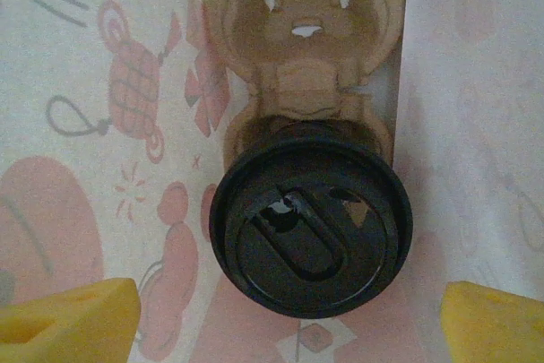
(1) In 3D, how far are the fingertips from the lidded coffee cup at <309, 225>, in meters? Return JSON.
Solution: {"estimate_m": 0.047}
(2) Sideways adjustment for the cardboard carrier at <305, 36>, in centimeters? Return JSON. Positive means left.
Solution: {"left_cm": -1.0}
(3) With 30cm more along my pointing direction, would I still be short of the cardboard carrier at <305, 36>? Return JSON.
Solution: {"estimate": false}
